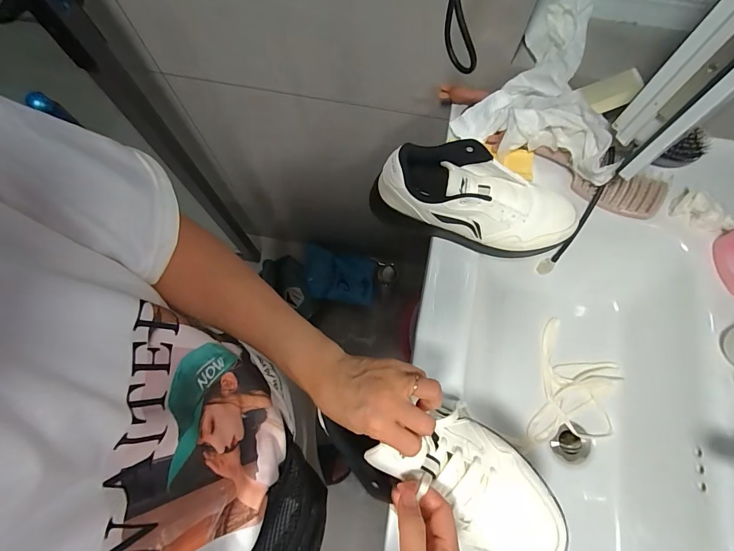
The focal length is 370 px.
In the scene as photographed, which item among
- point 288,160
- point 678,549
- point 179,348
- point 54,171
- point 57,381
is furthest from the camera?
point 288,160

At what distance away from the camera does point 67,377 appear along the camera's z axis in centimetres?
18.7

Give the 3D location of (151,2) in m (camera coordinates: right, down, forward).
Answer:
(-0.346, -0.438, 0.592)

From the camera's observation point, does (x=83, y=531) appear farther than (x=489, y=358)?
No

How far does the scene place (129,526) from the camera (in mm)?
212

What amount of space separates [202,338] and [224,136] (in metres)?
0.762

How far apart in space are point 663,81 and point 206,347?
20.72 inches

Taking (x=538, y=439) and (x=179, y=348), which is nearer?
(x=179, y=348)

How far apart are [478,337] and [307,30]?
565 mm

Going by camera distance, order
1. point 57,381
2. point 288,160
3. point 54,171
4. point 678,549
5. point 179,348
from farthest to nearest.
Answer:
point 288,160
point 678,549
point 179,348
point 54,171
point 57,381

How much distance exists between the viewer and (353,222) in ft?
3.980

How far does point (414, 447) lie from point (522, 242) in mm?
309

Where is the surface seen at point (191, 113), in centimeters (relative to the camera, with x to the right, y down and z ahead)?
(-39.4, -36.3, 82.5)

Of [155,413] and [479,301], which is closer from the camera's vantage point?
[155,413]

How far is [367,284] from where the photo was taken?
1.228 m

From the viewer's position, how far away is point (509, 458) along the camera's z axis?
1.242 ft

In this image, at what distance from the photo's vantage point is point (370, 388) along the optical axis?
13.04 inches

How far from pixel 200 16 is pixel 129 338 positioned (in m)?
0.610

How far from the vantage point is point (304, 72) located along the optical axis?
661 mm

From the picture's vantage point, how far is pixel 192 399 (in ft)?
0.904

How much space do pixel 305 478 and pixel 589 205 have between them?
1.737 feet

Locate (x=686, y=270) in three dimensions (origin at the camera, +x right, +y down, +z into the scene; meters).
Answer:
(0.478, -0.007, 0.551)

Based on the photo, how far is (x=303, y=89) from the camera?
68.6 centimetres
